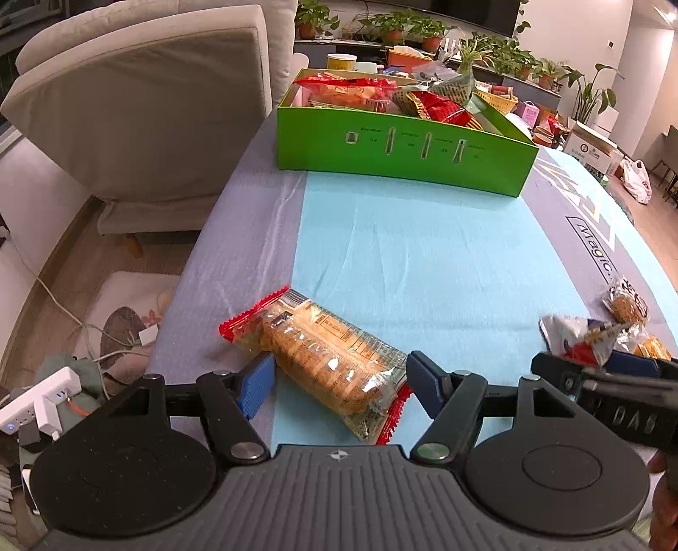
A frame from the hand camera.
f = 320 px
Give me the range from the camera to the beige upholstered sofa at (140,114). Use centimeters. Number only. 42.3
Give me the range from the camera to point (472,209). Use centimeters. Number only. 29.3
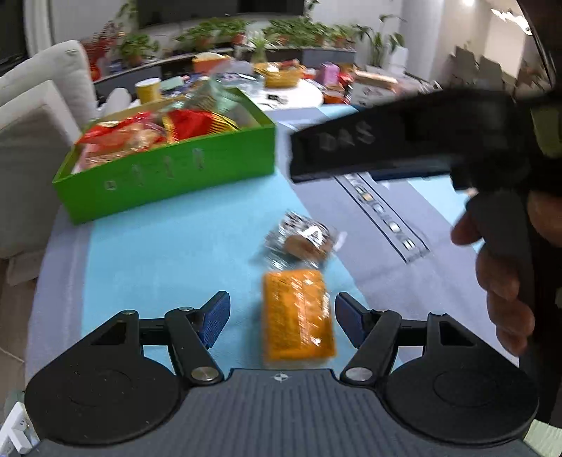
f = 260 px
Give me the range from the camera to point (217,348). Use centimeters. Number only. 18.1
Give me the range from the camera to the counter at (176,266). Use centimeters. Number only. 23.2
